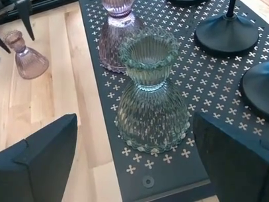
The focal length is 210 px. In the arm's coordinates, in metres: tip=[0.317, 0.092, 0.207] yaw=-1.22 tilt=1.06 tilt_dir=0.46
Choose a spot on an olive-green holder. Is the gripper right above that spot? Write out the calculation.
Olive-green holder: pixel (149, 93)
Spot straight below the gripper: (150, 173)
Offset right in the picture ~ 0.007 m
Offset up in the picture ~ 0.040 m
Picture right, in the arm's axes = (cos(yaw), sin(yaw)) = (cos(-1.22), sin(-1.22)) = (0.344, -0.939)
Picture up, in the arm's axes = (-sin(yaw), cos(yaw)) = (0.939, 0.344)
Move = offset right * picture right + offset up * picture up = 0.007 * (0.344, -0.939) + 0.040 * (0.939, 0.344) = (0.040, 0.007) m
New position = tip + move = (0.317, 0.092) + (0.040, 0.007) = (0.357, 0.099) m
Length of the move = sqrt(0.040**2 + 0.007**2) = 0.041 m
Lined up (within 0.02 m)? 0.041 >= 0.02, so no
